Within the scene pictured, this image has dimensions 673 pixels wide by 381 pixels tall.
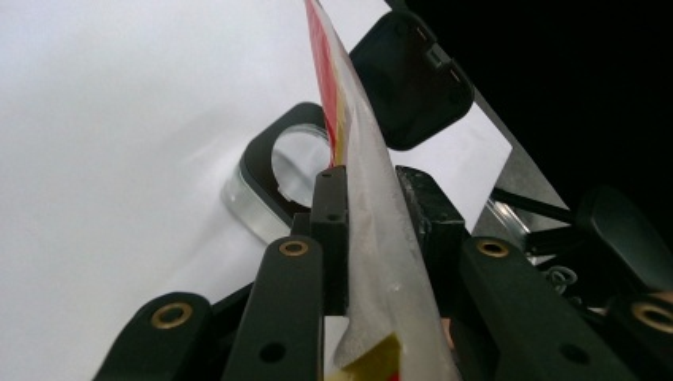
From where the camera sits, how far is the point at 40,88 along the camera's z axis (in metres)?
0.230

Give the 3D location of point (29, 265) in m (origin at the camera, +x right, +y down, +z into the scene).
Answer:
(-0.183, 0.046, 0.204)

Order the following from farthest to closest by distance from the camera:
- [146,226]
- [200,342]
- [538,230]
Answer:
1. [538,230]
2. [146,226]
3. [200,342]

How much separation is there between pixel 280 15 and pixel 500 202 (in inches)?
49.12

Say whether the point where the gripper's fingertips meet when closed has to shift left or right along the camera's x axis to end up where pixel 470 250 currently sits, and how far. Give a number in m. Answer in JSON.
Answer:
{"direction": "right", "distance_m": 0.019}

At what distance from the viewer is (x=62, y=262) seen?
212 millimetres

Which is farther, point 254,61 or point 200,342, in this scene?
point 254,61

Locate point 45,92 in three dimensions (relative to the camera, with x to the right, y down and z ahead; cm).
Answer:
(-19.6, -6.6, 23.1)

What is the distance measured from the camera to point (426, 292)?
0.072 meters

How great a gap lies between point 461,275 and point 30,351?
9.68 inches

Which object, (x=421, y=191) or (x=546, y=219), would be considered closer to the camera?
(x=421, y=191)

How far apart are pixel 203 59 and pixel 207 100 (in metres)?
0.038

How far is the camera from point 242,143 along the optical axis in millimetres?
286

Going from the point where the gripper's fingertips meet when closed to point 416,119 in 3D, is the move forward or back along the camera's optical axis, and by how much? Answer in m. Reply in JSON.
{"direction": "forward", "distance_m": 0.099}

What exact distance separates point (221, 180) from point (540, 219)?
59.03 inches

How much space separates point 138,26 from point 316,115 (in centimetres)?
17.0

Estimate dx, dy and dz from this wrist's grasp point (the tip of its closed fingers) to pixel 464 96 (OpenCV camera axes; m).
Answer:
(0.061, -0.059, 0.078)

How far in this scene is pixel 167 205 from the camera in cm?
24.8

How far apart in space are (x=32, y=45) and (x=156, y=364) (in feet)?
0.944

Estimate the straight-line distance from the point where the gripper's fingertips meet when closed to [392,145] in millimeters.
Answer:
130

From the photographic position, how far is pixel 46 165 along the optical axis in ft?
0.725

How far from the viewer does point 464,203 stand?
38.5 cm

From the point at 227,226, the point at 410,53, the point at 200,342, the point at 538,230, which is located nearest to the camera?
the point at 200,342

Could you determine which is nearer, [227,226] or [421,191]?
[421,191]

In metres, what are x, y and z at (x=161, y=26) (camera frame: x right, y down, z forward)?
(-0.143, -0.134, 0.280)

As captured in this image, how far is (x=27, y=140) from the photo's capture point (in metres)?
0.220

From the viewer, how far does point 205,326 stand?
0.193ft
